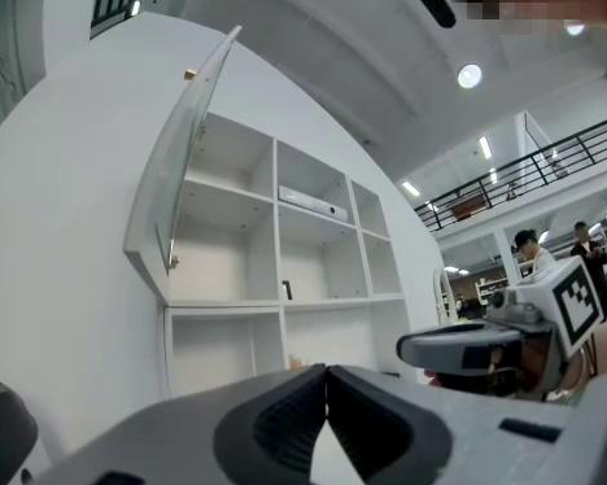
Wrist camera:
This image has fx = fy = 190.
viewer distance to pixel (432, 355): 12 centimetres
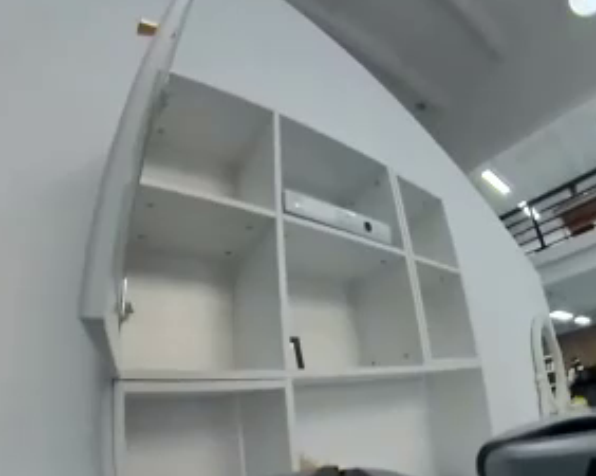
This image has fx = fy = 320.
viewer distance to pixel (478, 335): 132 centimetres
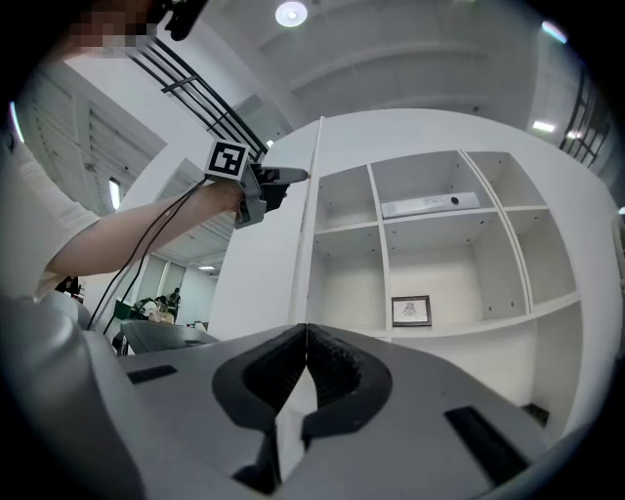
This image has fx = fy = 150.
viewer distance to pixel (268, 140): 304 centimetres
